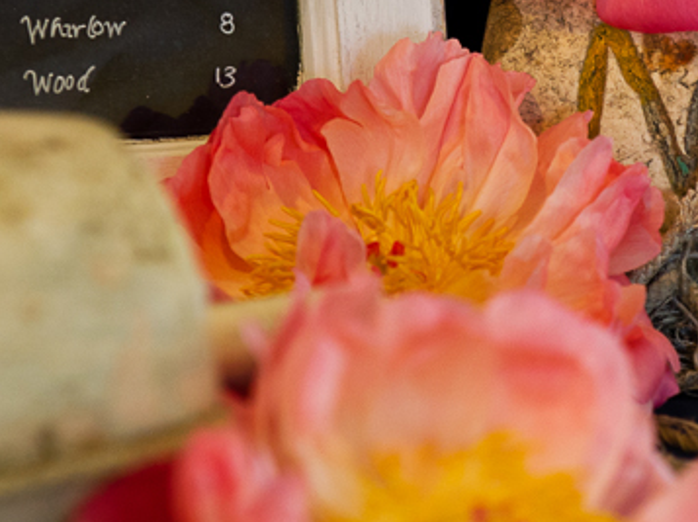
the pink petal near [448, 386] overall length ... 7.0cm
